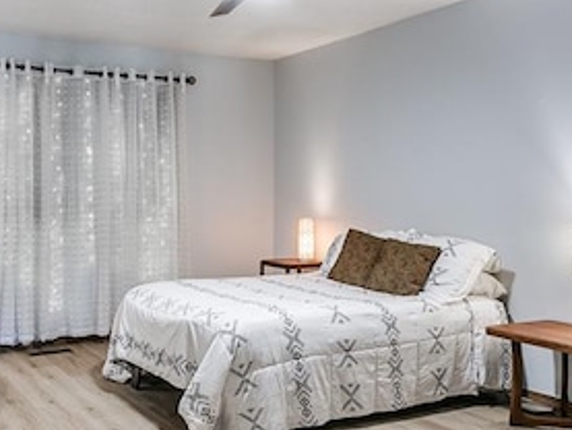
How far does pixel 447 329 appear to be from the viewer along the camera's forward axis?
446 centimetres

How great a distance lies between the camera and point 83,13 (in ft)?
17.3

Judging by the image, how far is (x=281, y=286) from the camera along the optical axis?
5.06m

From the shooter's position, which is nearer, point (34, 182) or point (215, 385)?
point (215, 385)

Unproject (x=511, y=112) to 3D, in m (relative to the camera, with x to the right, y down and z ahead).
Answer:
(1.40, -0.64, 4.70)

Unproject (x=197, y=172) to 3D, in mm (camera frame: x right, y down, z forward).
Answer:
(-814, -391, 6855)

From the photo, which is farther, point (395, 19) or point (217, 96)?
point (217, 96)

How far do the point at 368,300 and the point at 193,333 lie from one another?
109 centimetres

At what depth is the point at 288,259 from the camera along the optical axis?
6.95m

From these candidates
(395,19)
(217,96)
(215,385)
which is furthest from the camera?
(217,96)

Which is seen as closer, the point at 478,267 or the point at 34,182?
the point at 478,267

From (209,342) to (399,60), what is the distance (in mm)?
2752

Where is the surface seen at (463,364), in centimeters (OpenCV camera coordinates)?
(105, 88, 453)

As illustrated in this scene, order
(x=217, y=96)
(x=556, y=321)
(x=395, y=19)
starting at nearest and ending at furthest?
(x=556, y=321) → (x=395, y=19) → (x=217, y=96)

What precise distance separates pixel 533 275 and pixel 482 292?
32 cm

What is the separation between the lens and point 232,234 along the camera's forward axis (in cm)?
710

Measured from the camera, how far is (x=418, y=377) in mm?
4349

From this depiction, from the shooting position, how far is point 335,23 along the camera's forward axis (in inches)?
221

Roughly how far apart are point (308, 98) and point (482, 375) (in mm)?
3081

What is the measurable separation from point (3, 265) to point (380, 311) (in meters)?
3.15

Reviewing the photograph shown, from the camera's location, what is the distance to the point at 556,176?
14.5 feet

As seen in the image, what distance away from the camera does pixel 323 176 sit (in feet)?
21.5

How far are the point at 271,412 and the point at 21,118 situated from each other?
11.0ft
